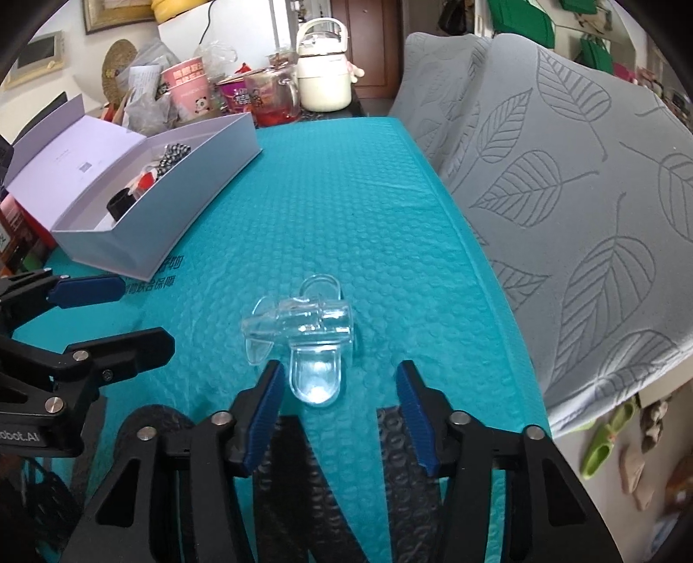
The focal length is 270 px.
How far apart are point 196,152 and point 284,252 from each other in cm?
14.0

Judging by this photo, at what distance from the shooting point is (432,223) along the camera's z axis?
17.8 cm

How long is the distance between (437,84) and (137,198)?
0.658 metres

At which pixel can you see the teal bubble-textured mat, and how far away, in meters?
(347, 208), 0.200 meters

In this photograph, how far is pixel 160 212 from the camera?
17.6cm

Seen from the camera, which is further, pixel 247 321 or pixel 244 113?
pixel 244 113

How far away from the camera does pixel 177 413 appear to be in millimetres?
117

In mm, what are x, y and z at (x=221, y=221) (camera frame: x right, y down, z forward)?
(-104, -65, 211)

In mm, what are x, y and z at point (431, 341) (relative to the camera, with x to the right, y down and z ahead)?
(46, 23, 130)

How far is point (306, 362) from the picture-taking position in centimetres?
12.8

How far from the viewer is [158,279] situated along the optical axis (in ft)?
0.583

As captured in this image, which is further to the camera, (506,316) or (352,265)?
(352,265)

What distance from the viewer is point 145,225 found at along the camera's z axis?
163 mm

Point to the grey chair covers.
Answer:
(563, 195)

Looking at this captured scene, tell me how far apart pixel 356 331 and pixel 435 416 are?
0.232ft

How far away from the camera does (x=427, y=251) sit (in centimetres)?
16.4

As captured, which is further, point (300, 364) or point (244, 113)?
point (244, 113)

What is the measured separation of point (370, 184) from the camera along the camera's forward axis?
0.217 m

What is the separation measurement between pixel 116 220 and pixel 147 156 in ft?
0.503
